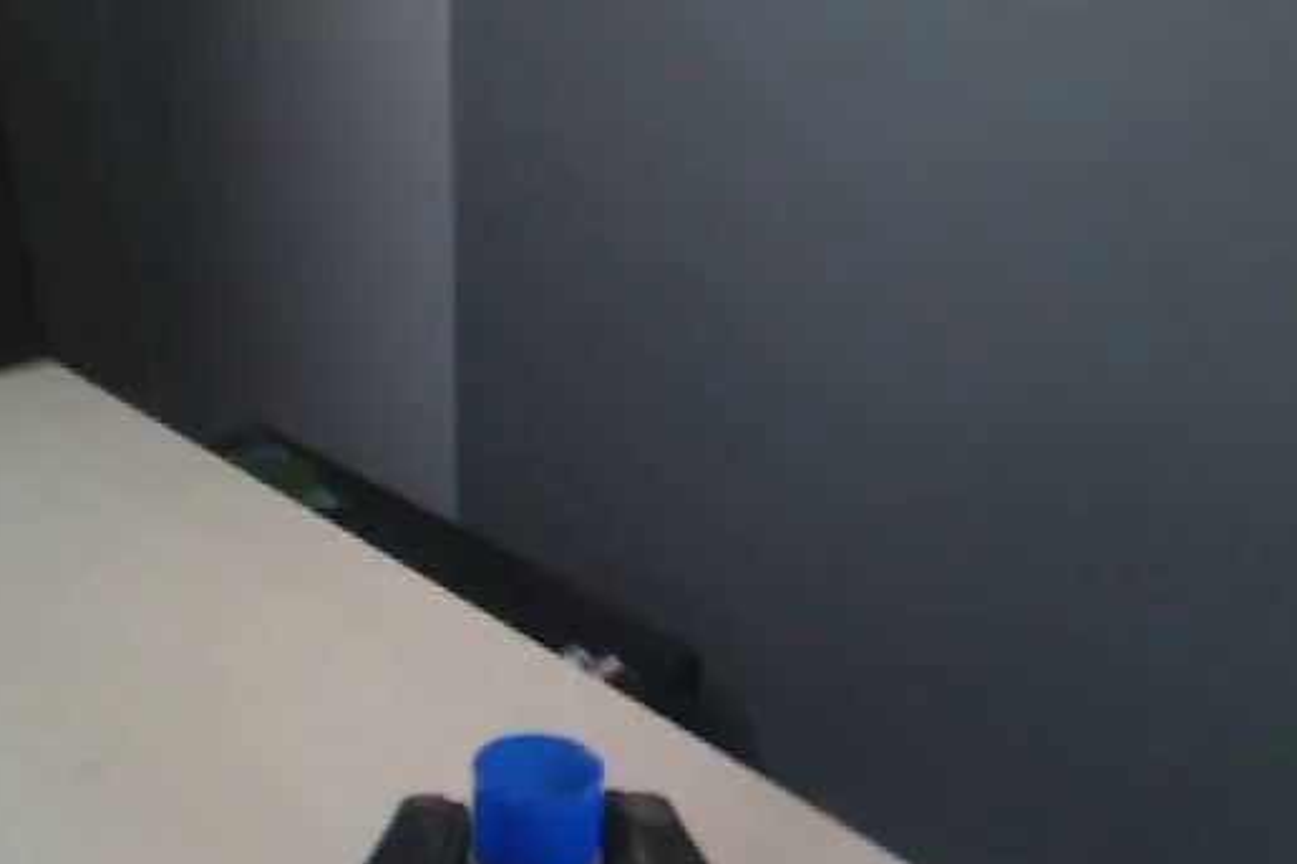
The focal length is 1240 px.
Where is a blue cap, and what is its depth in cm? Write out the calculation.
Position in the image: (540, 782)
Edge pixels: (474, 813), (603, 813)
Size in the image = 603 - 474 = 129 px
Physical size ≈ 1.1 cm
Depth = focal length * physical size / size in the image = 1240 * 1.1 / 129 = 10.6 cm
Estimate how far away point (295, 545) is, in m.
0.666
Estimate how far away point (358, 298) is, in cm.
117.6
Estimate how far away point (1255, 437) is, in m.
0.595
